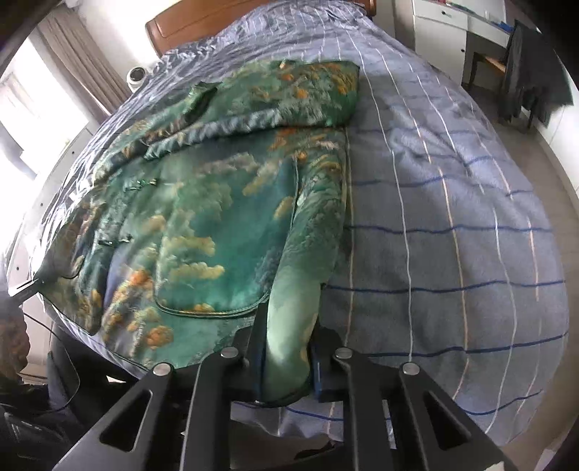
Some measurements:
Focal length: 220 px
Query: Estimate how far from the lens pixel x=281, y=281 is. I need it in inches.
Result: 4.1 inches
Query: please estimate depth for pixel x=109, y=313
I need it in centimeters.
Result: 18.3 centimeters
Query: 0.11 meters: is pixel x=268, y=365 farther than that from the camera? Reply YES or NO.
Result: NO
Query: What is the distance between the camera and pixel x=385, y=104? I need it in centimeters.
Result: 25.1 centimeters
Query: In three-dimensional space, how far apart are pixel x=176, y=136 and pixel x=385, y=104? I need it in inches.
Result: 12.6 inches
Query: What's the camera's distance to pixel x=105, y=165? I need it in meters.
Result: 0.348 meters
